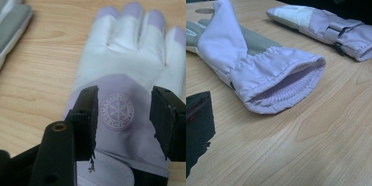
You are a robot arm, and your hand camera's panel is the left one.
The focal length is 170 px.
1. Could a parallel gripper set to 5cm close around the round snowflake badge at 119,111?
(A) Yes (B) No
A
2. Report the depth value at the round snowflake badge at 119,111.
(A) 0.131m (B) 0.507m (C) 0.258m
A
